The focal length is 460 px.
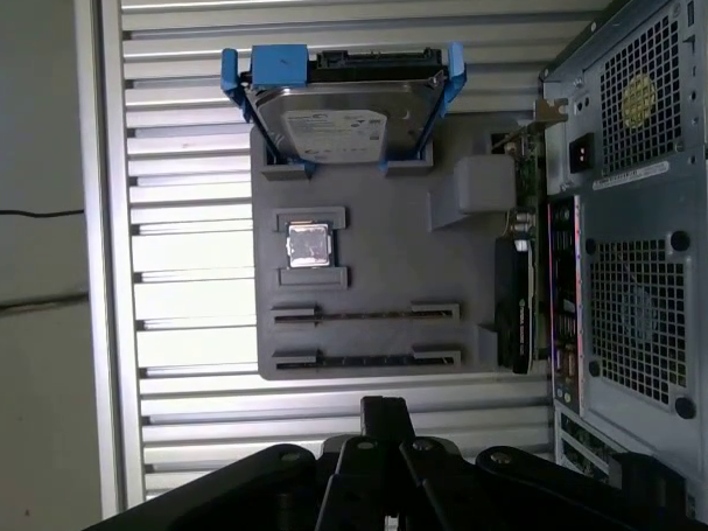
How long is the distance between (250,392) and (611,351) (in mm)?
266

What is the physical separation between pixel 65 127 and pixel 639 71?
129.2cm

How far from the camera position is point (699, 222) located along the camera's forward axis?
0.21 meters

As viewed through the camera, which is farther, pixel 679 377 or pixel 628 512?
pixel 679 377

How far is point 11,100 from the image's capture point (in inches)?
45.73

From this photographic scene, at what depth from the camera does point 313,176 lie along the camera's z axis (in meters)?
0.37

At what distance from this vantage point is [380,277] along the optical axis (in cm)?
36.8

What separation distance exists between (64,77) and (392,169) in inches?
47.16

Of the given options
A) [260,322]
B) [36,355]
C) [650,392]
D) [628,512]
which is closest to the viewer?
[628,512]

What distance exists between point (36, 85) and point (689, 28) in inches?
55.08

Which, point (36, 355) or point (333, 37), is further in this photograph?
point (36, 355)

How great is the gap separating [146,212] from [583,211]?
1.089ft

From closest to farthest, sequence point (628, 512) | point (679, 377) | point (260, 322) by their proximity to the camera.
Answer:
point (628, 512) → point (679, 377) → point (260, 322)

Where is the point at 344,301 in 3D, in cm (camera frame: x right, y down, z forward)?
(-0.7, 2.9, 36.7)

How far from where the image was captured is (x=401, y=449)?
0.11 metres

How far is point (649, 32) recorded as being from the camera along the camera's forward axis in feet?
0.86

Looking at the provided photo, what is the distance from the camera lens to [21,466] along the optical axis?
1.15m

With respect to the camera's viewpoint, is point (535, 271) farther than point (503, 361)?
No

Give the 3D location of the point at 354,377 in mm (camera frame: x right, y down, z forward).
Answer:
(0, 91, 372)

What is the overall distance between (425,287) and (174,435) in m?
0.24

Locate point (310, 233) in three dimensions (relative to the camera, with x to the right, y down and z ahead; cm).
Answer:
(-3.3, -2.4, 35.6)

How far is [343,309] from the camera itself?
36.7 centimetres

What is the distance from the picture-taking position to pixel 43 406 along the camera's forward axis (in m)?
1.14
